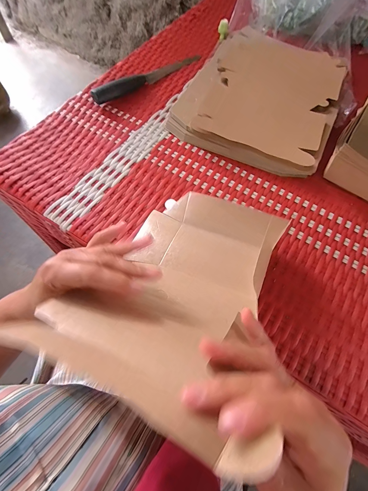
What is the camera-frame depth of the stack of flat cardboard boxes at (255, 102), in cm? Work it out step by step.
Edges: (192, 79), (332, 128)
Real size parallel to the image plane ~ 27.0 cm
Size in pixels = sqrt((332 - 192)**2 + (128 - 79)**2) = 148 px
Focal length ~ 250 px
Depth = focal length * real size / size in pixels = 250 * 27.0 / 148 = 45.6 cm
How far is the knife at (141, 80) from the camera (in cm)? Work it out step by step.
Edges: (92, 98), (200, 57)
Real size parallel to the image plane ~ 22.0 cm
Size in pixels = sqrt((200 - 92)**2 + (98 - 57)**2) = 116 px
Depth = focal length * real size / size in pixels = 250 * 22.0 / 116 = 47.4 cm
